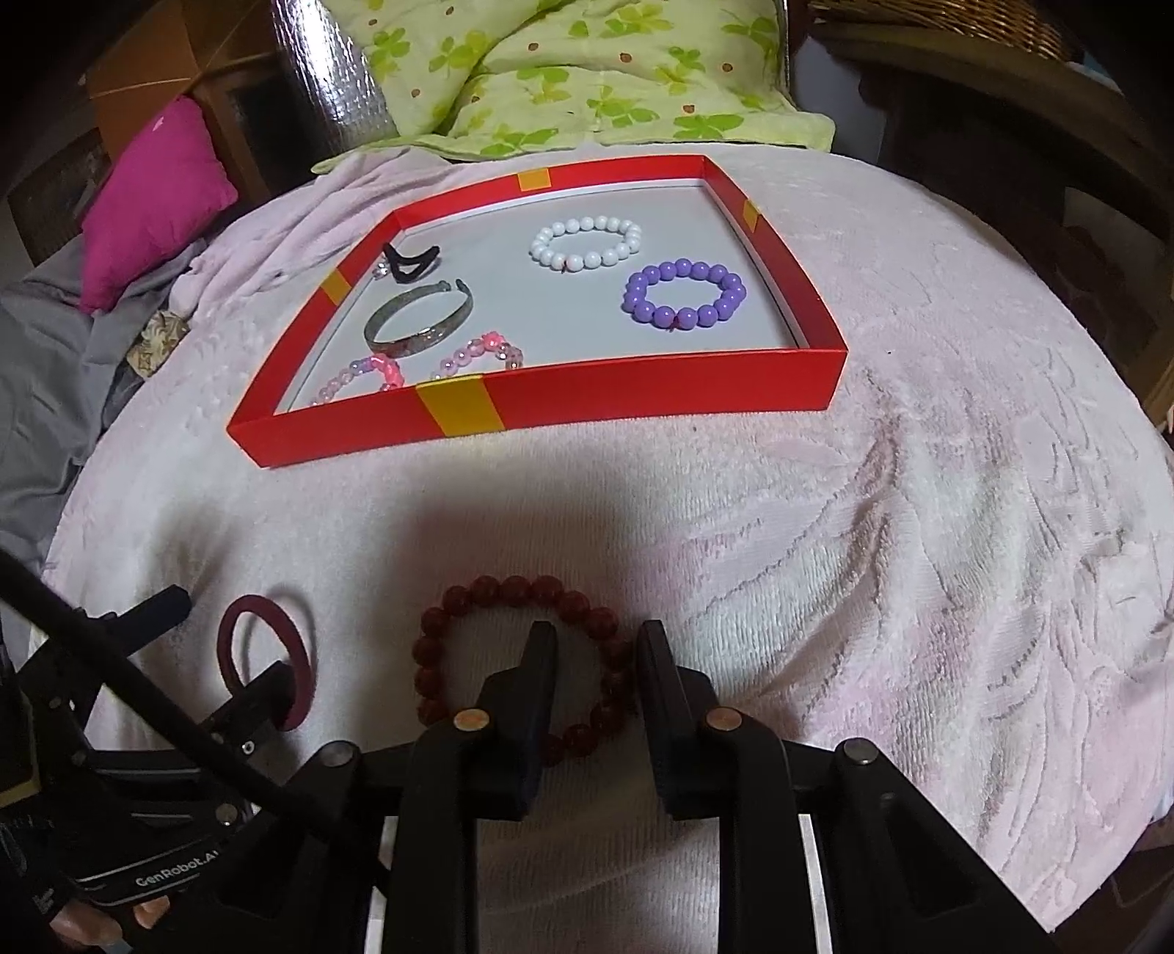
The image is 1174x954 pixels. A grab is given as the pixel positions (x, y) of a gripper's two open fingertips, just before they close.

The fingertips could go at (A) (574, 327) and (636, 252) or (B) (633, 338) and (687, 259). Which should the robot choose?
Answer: B

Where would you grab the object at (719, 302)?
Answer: [[616, 281], [758, 313]]

